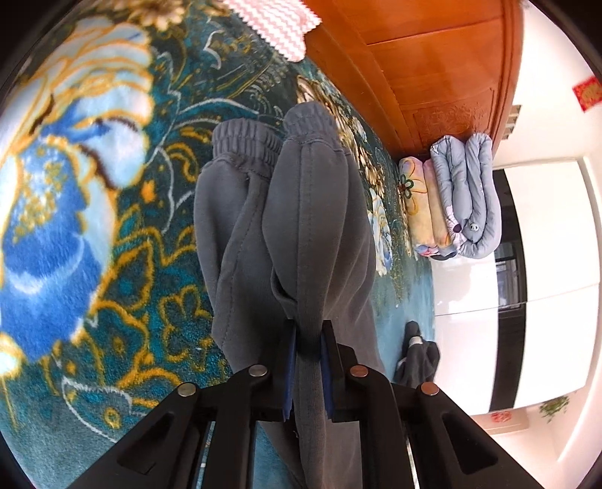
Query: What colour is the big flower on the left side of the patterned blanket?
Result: The big flower is blue and white with golden-yellow details.
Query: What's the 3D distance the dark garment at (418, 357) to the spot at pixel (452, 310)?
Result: 1399 mm
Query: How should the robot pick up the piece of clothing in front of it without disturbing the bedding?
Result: It should pinch a fold of the garment's fabric gently and lift slowly, taking care not to catch the blanket underneath.
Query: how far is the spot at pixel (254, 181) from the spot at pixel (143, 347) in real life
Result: 114 mm
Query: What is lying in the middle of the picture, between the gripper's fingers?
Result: It is a dark grey piece of clothing with elastic cuffs, probably a pair of trousers.
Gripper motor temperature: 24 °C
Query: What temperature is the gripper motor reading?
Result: The gripper motor is reading 24 °C.
